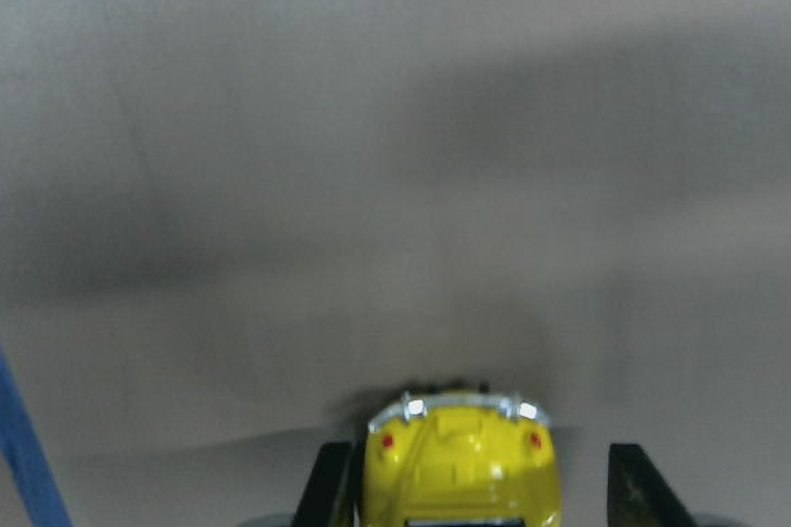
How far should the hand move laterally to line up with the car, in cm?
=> Left 0.5 cm
